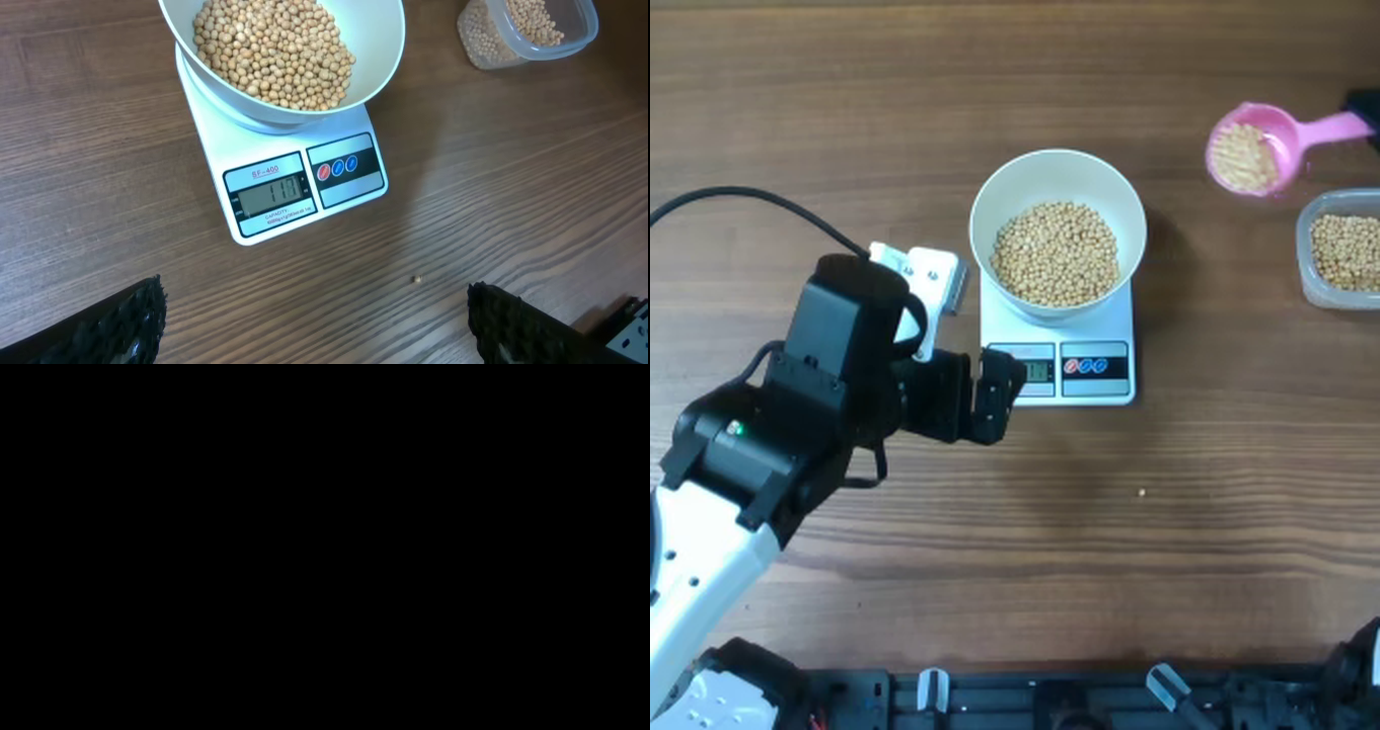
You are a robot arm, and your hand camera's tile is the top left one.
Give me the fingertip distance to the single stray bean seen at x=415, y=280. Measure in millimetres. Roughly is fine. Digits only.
253
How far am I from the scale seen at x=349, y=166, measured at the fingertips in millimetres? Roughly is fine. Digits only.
211
